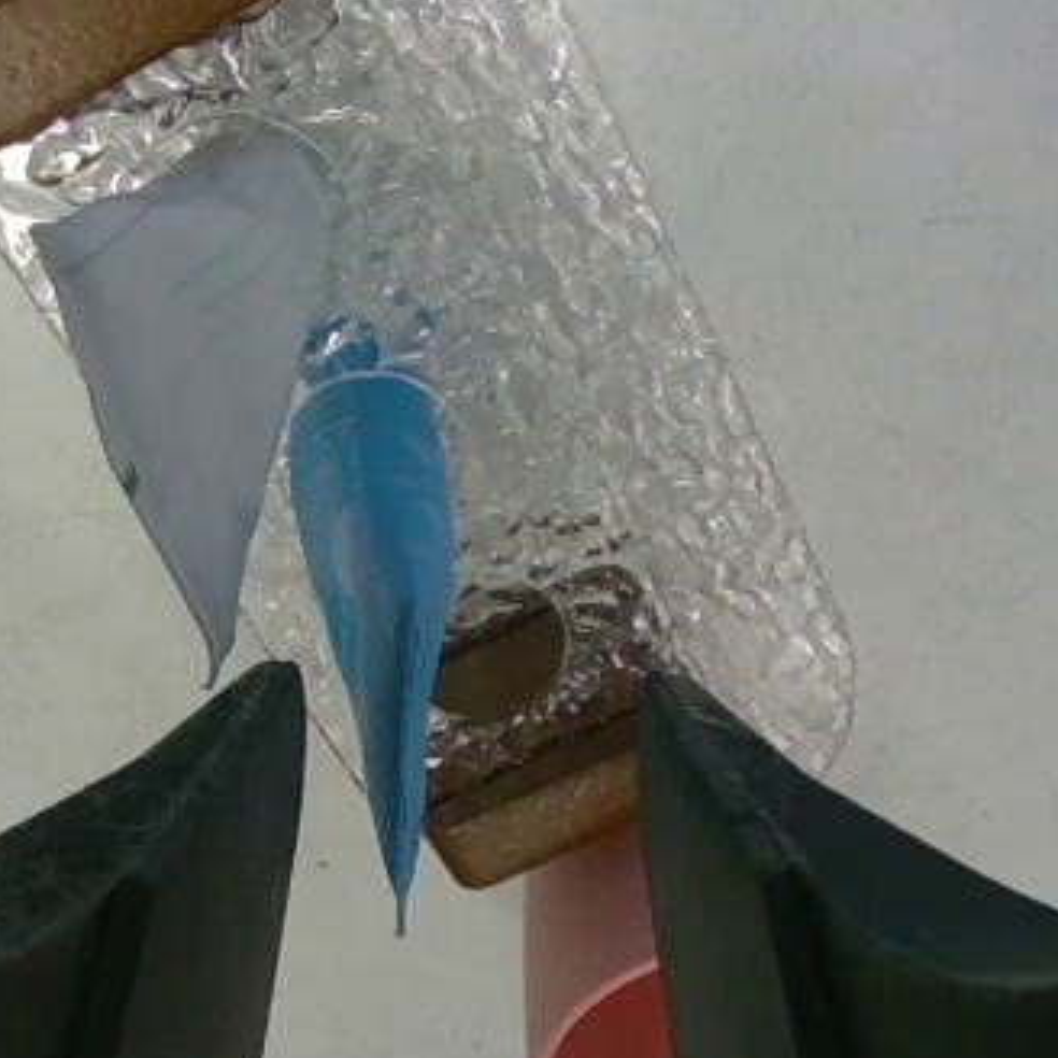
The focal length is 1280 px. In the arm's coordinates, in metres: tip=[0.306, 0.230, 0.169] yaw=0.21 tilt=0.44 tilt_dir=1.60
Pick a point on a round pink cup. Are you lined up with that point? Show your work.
Round pink cup: pixel (601, 1056)
Going straight down, the gripper lands at: (446, 546)
Gap right in the picture ≈ 0.038 m
Gap up in the picture ≈ -0.156 m
Picture right, in the arm's axes = (cos(yaw), sin(yaw)) = (cos(0.21), sin(0.21)) = (0.978, 0.208)
Picture up, in the arm's axes = (-sin(yaw), cos(yaw)) = (-0.208, 0.978)
Move = gap right · picture right + gap up · picture up = 0.038 · (0.978, 0.208) + (-0.156) · (-0.208, 0.978) = (0.070, -0.145) m
Goal = tip + move = (0.306, 0.230) + (0.070, -0.145) = (0.376, 0.085) m
Length of the move = √(0.070² + (-0.145)²) = 0.161 m
Lined up (within 0.02 m)? 0.161 ≥ 0.02, so no
